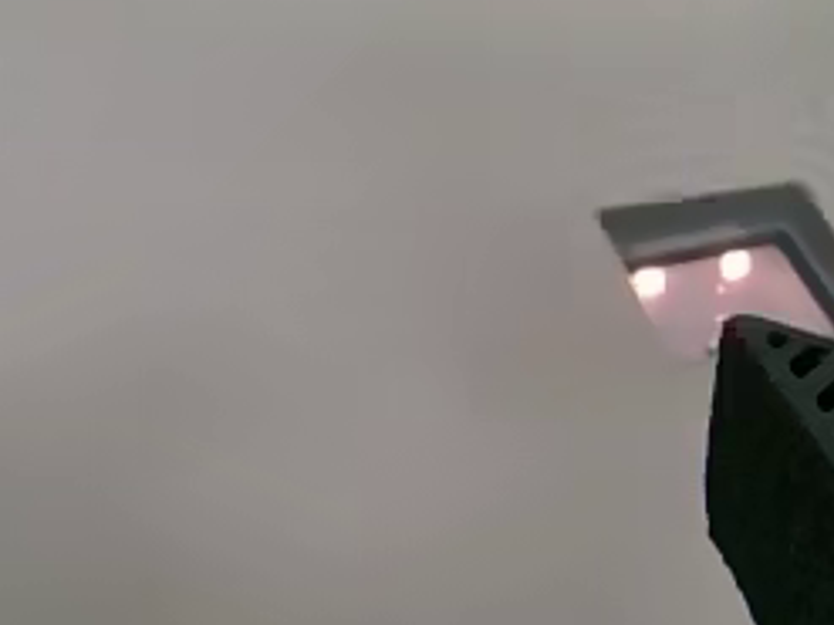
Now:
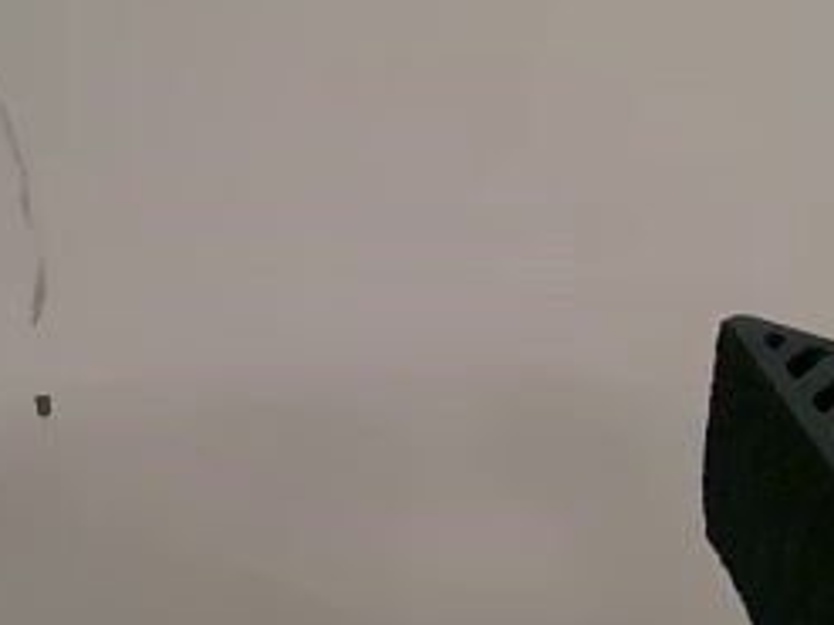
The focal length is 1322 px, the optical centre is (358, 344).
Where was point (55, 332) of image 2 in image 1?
out of view
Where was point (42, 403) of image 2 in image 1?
out of view
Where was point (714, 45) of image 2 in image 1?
out of view
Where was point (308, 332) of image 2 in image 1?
out of view
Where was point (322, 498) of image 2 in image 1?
out of view
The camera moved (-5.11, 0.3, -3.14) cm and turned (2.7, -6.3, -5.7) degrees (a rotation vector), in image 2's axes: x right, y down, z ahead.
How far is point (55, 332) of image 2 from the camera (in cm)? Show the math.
Match in image 1: out of view, so can't triangulate
Estimated depth ≈ 32.6 cm
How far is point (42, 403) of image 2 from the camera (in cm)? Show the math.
Match in image 1: out of view, so can't triangulate
Estimated depth ≈ 31.1 cm
